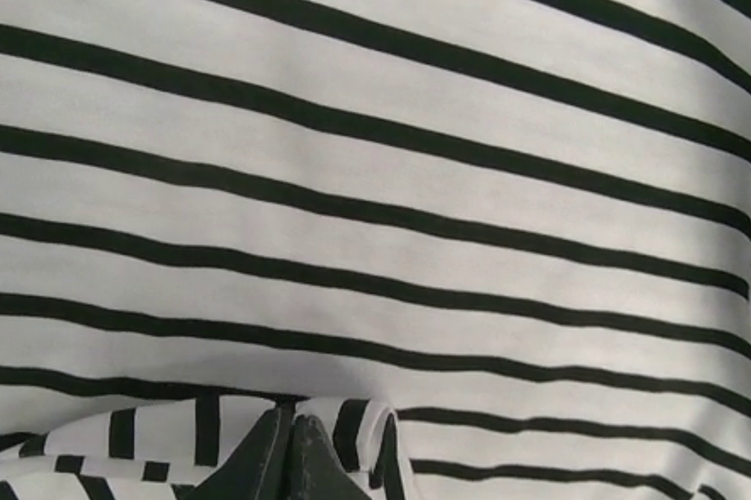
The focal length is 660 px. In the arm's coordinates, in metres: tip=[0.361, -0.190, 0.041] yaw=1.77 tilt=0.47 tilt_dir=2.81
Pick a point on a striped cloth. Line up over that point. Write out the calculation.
Striped cloth: at (493, 172)
Where the gripper would land: (269, 363)
Error right in the picture ≈ 0.058 m
Error up in the picture ≈ 0.048 m
Picture right, in the arm's axes = (cos(yaw), sin(yaw)) = (cos(1.77), sin(1.77)) = (-0.198, 0.980)
Picture up, in the arm's axes = (-sin(yaw), cos(yaw)) = (-0.980, -0.198)
Move = error right · picture right + error up · picture up = 0.058 · (-0.198, 0.980) + 0.048 · (-0.980, -0.198) = (-0.059, 0.047) m
New position = tip + move = (0.361, -0.190) + (-0.059, 0.047) = (0.302, -0.143) m
Distance to move = √((-0.059)² + 0.047²) = 0.075 m
Already lined up (within 0.02 m)? 0.075 ≥ 0.02, so no
